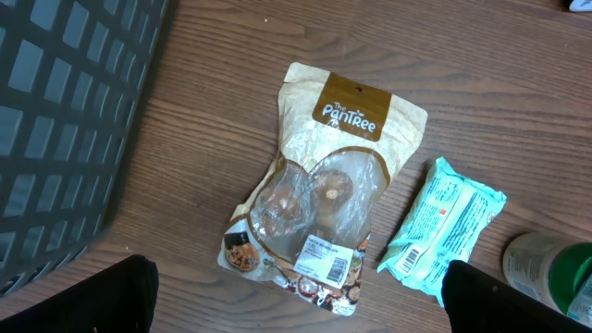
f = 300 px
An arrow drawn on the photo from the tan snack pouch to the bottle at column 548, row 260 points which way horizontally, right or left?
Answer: right
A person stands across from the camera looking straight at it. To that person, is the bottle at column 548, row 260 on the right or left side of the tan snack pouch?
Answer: left
